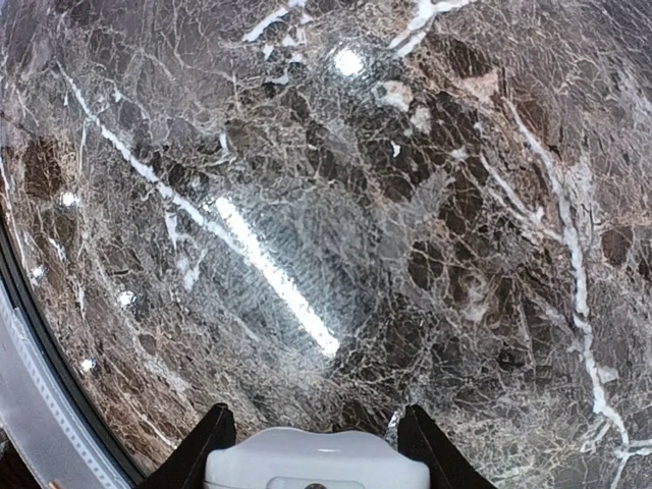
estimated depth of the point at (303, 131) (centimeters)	15
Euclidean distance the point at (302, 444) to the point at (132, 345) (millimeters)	189
